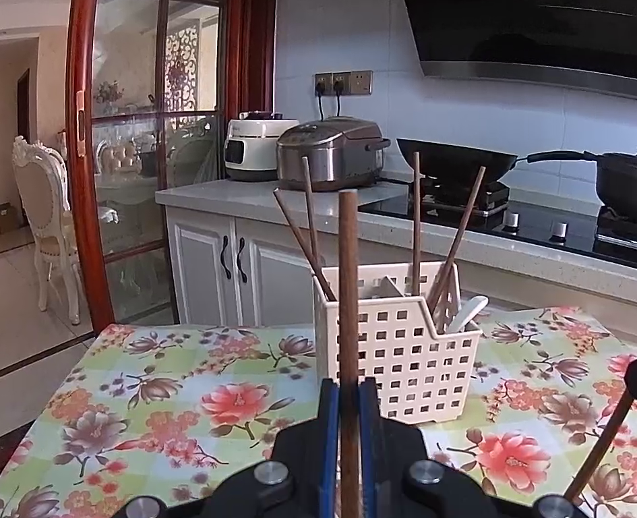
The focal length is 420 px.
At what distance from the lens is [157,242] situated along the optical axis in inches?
62.47

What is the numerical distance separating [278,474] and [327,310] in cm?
25.5

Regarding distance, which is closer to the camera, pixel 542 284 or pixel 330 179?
pixel 542 284

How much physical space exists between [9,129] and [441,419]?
6218mm

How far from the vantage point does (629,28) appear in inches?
27.51

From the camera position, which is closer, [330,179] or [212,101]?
[330,179]

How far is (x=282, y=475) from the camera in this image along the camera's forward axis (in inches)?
2.88

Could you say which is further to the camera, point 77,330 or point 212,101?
point 77,330

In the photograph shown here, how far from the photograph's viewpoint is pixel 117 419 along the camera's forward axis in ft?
1.301

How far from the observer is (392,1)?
4.171 ft

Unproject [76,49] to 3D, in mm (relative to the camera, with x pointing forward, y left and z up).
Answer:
(1083, 810, 703)

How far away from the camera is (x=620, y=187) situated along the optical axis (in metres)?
0.697

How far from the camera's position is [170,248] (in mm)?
1419

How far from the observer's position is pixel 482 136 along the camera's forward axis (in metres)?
1.209

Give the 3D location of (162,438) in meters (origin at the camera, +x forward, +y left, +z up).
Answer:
(0.372, 0.162, -0.178)

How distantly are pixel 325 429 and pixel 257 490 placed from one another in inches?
1.07

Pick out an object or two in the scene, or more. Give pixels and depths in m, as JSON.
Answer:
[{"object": "floral tablecloth", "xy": [135, 425], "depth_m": 0.389}]

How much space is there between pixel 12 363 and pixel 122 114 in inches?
56.87
